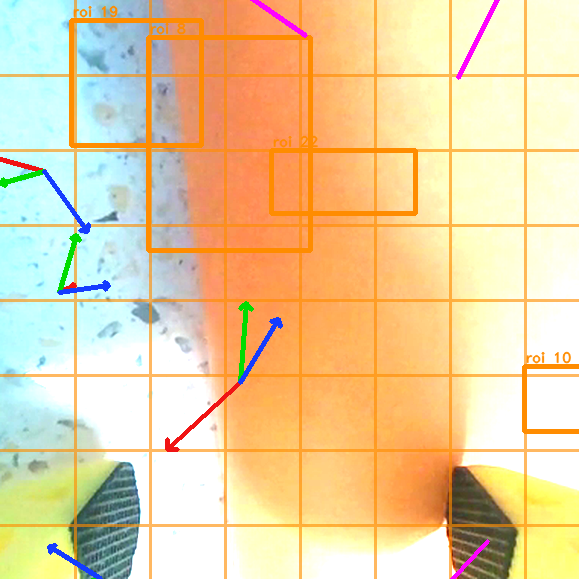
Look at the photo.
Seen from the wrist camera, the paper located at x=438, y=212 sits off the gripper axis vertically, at 44 mm up.
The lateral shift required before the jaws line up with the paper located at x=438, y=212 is 19 mm right.
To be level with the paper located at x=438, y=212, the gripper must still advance 7 mm.
